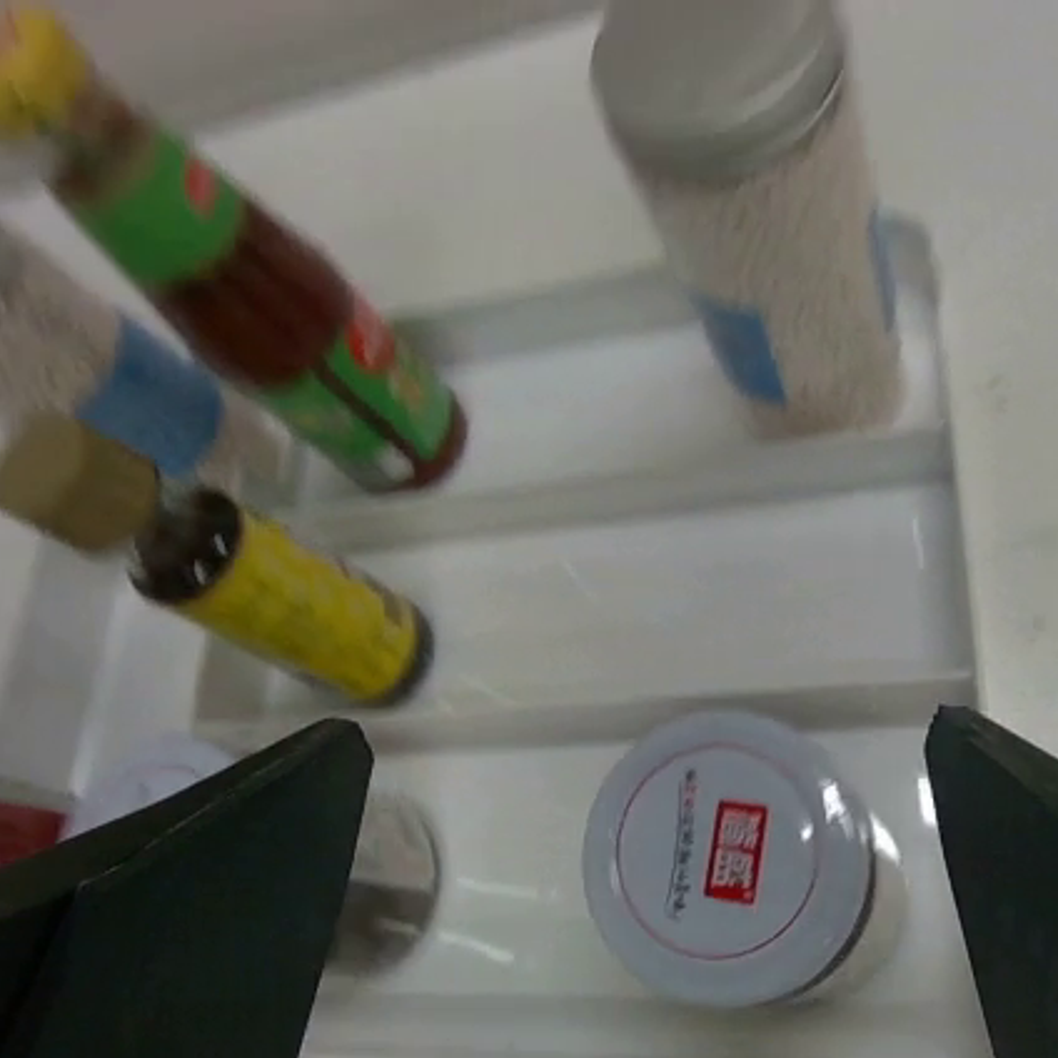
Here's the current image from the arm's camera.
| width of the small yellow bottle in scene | 0.034 m |
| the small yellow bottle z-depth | 0.266 m |
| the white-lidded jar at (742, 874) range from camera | 0.201 m |
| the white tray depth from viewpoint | 0.350 m |
